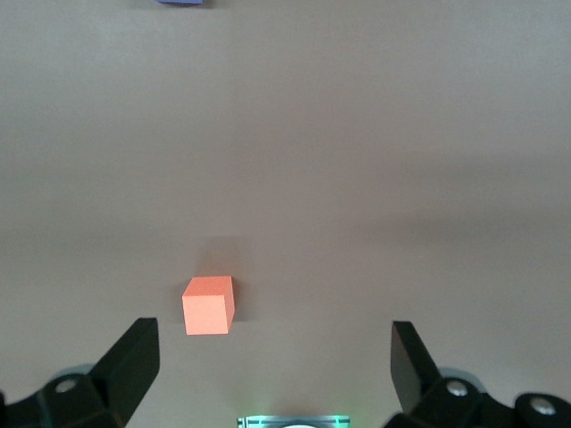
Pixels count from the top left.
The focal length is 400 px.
Which lateral direction in the image, right or left, should the orange block at (207, 299) be shifted to align with the gripper? -> Right
Does a 30 centimetres forward stroke of the gripper leave the fingertips short of the orange block at (207, 299)? Return a boolean. -> True
